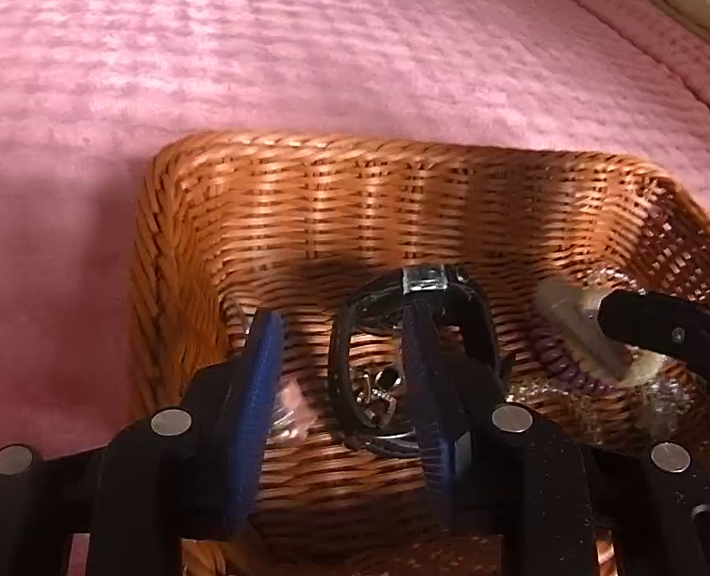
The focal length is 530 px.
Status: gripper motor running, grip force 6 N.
- In this picture, how far from the camera is the black watch at (x=344, y=356)? (Unit: millimetres) Digits only.
= 175
- Between point (x=612, y=49) and point (x=46, y=288), which is at greater depth?
= point (x=612, y=49)
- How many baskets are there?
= There is one basket.
- From the camera's point of view, is point (x=650, y=497) or point (x=299, y=109) farther away?
= point (x=299, y=109)
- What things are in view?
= Wicker basket, black strap, coil hair ties, small trinkets, pink cloth, gripper
- Depth to point (x=28, y=195), please. (Unit: millimetres) Digits only.
= 225
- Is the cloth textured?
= Yes, the cloth has a textured surface.
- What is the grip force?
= 6 N
